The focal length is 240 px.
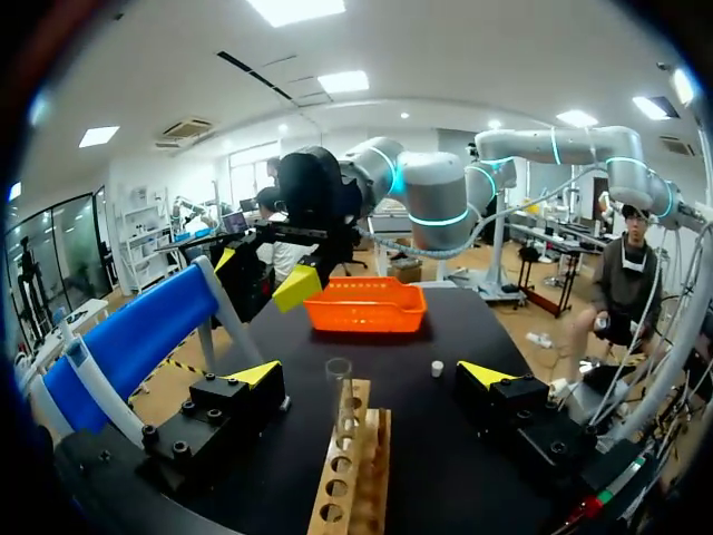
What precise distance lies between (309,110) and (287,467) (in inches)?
165.17

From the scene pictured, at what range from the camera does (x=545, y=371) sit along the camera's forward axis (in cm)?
121.2

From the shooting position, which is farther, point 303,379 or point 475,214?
point 303,379

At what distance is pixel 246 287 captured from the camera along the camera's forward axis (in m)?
1.241

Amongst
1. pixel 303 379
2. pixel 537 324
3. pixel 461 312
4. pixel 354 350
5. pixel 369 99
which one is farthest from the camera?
pixel 369 99

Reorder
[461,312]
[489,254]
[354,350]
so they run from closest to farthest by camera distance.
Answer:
[354,350] → [461,312] → [489,254]

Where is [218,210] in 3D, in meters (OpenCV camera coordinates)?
(-1.837, -0.851, 2.420)

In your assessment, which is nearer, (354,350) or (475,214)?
(475,214)

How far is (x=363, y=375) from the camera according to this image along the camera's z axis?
436 millimetres

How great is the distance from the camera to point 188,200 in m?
1.974

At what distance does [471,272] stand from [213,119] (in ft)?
14.614

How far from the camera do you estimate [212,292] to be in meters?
0.268

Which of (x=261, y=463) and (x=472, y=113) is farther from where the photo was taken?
(x=472, y=113)

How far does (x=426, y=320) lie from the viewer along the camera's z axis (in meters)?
0.611

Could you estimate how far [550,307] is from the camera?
1.867m

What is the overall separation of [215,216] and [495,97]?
168.32 inches

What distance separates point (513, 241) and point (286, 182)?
570.1 cm

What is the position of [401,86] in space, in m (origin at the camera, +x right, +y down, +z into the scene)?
(0.481, -2.725, 2.503)

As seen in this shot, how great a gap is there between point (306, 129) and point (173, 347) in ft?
17.188

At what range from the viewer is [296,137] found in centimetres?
461.4

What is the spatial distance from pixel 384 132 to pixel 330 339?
5188 millimetres

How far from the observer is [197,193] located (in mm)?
4248

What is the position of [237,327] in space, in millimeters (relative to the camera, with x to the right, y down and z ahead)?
(-184, 68, 295)
